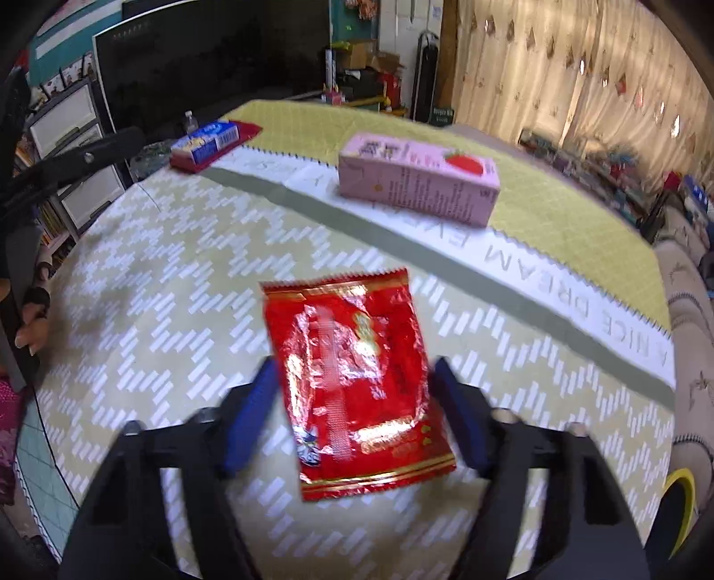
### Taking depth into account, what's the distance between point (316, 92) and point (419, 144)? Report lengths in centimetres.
Approx. 182.6 cm.

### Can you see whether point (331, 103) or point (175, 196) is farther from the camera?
Point (331, 103).

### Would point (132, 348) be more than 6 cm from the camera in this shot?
Yes.

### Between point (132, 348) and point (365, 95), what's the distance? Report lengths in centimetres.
Approx. 203.7 cm.

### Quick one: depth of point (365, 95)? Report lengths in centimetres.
Approx. 156.5 cm.

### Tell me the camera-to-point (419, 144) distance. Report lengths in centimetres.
Approx. 19.4 cm.

